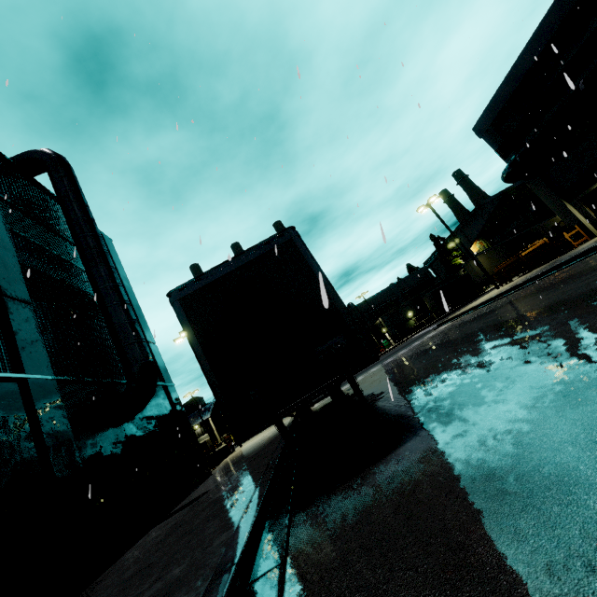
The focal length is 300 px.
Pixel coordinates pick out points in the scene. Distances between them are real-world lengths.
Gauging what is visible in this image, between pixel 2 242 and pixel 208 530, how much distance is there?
10413 mm

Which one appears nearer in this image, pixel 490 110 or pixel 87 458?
pixel 87 458

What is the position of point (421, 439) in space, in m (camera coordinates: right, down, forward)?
(1.72, 1.98, 4.18)

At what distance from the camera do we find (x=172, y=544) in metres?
5.51

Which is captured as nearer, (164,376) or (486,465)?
(486,465)

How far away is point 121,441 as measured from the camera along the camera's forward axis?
9992mm

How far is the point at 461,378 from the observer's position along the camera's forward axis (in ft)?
19.9

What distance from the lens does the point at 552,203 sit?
19.7m

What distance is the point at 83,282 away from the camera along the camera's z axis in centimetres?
1314

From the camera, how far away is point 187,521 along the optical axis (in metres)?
6.68

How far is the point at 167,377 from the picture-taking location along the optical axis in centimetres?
1574

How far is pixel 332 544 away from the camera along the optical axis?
115 inches

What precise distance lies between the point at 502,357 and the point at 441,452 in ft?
10.9

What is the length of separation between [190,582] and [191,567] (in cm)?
51

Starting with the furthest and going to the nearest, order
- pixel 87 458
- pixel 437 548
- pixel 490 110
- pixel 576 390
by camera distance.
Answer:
1. pixel 490 110
2. pixel 87 458
3. pixel 576 390
4. pixel 437 548

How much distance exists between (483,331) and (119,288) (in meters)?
13.3

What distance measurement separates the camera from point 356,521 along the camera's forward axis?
3068 millimetres

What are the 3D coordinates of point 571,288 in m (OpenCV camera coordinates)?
(7.71, -0.28, 8.43)

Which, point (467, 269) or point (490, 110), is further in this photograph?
point (467, 269)

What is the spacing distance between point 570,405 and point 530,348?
2.90m

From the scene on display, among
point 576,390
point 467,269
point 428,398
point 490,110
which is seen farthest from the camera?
point 467,269

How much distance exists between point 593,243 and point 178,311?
19.0 metres

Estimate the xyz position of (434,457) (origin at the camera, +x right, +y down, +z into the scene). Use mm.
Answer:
(1563, 1832, 3438)
